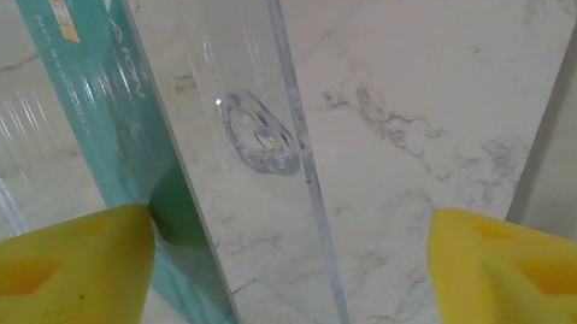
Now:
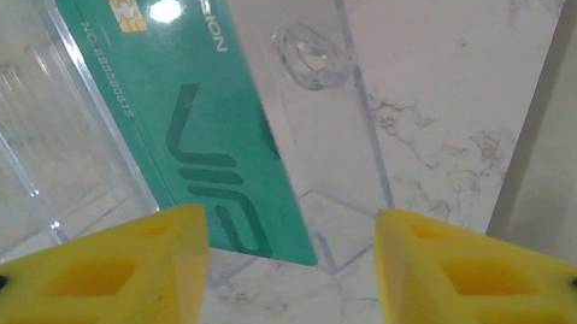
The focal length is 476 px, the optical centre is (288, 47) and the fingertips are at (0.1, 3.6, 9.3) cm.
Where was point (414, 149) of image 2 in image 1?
[424, 162]
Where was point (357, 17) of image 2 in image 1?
[362, 23]
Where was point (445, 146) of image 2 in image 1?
[456, 157]
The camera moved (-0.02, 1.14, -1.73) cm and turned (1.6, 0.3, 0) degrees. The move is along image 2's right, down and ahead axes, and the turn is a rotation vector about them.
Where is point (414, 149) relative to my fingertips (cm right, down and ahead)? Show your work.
Match in image 1: (424, 162)
Lens distortion: small
Corrected for the turn = (424, 162) rotated by (-1.6, -0.3, 0) degrees = (422, 176)
Parallax in y = 176 − 149 = 27 px
Pixels from centre = 176 − 47 = 129 px
Depth = (focal length × move down − pixels from centre × move ahead) ÷ parallax = (476 × 1.14 − 129 × (-1.73)) ÷ 27 = (542.64 − (-223.17)) ÷ 27 = 765.81 ÷ 27 = 28.4 cm
Right of the camera = (x − centre x) × depth ÷ focal length = (414 − 288) × 28.4 ÷ 476 = 7.5 cm
Down from the camera = (y − centre y) × depth ÷ focal length = (149 − 47) × 28.4 ÷ 476 = 6.1 cm
Offset = (right, down, depth) − fingertips = (7.5, 6.1, 28.4) − (0.1, 3.6, 9.3) = (7.4, 2.5, 19.1) cm
Between the fingers? no
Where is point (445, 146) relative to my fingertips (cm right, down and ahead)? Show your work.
Match in image 1: (456, 157)
Lens distortion: small
Corrected for the turn = (456, 157) rotated by (-1.6, -0.3, 0) degrees = (454, 171)
Parallax in y = 171 − 146 = 25 px
Pixels from centre = 171 − 47 = 124 px
Depth = (focal length × move down − pixels from centre × move ahead) ÷ parallax = (476 × 1.14 − 124 × (-1.73)) ÷ 25 = (542.64 − (-214.52)) ÷ 25 = 757.16 ÷ 25 = 30.3 cm
Right of the camera = (x − centre x) × depth ÷ focal length = (445 − 288) × 30.3 ÷ 476 = 10.0 cm
Down from the camera = (y − centre y) × depth ÷ focal length = (146 − 47) × 30.3 ÷ 476 = 6.3 cm
Offset = (right, down, depth) − fingertips = (10.0, 6.3, 30.3) − (0.1, 3.6, 9.3) = (9.9, 2.7, 21.0) cm
Between the fingers? no
